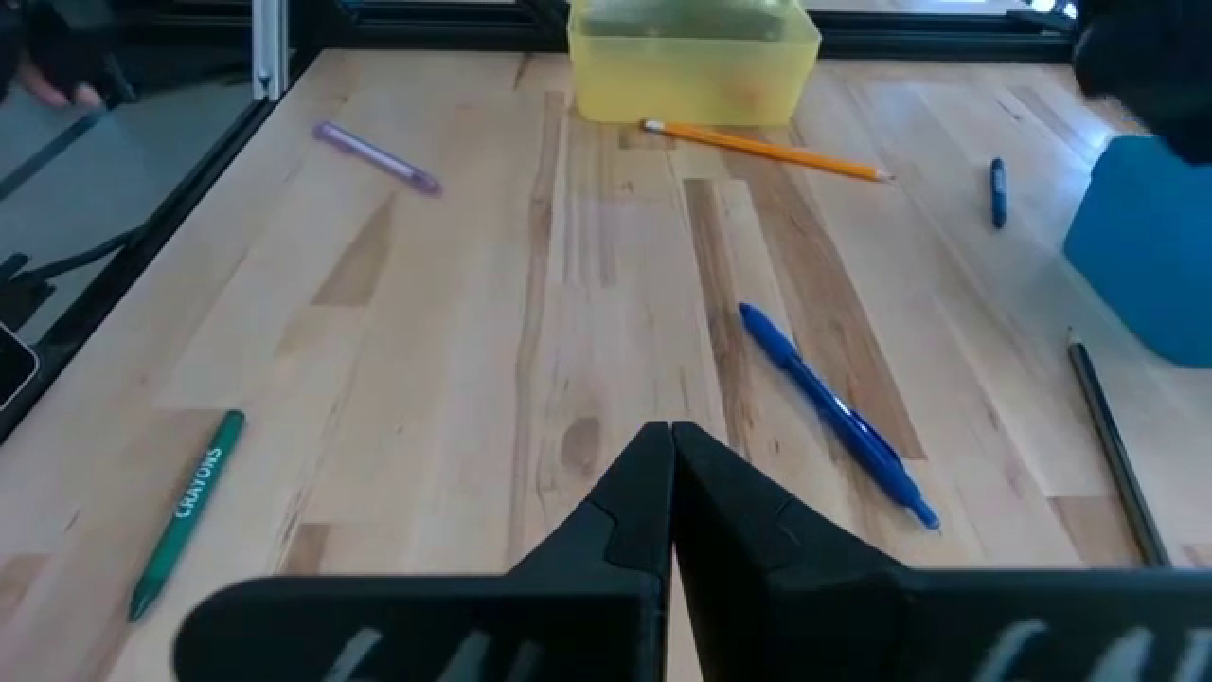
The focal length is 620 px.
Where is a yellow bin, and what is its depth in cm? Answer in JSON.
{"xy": [705, 63], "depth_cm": 44.4}
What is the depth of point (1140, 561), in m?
0.238
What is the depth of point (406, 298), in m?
0.331
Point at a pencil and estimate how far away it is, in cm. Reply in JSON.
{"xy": [767, 150], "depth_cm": 44.5}
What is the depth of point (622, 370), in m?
0.300
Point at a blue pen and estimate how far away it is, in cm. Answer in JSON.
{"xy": [864, 442], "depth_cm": 26.7}
